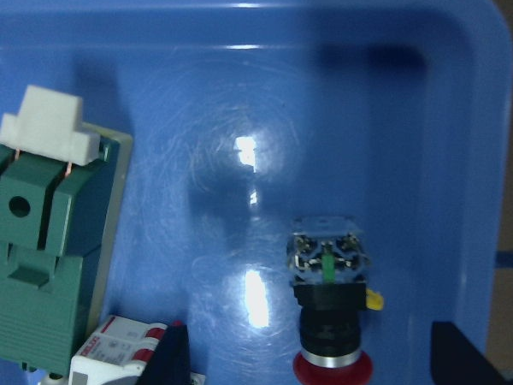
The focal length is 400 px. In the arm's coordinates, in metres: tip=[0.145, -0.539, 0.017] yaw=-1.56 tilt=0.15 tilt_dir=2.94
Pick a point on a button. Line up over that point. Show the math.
Button: at (312, 368)
Spot straight below the gripper: (306, 331)
Error right in the picture: about 0.003 m
Error up in the picture: about -0.017 m
Picture right, in the arm's axes = (cos(yaw), sin(yaw)) = (cos(-1.56), sin(-1.56)) = (0.011, -1.000)
Picture up, in the arm's axes = (-sin(yaw), cos(yaw)) = (1.000, 0.011)
Move = error right * picture right + error up * picture up = 0.003 * (0.011, -1.000) + (-0.017) * (1.000, 0.011) = (-0.017, -0.003) m
New position = tip + move = (0.145, -0.539) + (-0.017, -0.003) = (0.128, -0.542) m
Length of the move = sqrt((-0.017)^2 + (-0.003)^2) = 0.017 m
Lined up before the move (within 0.02 m)? 0.017 < 0.02, so yes
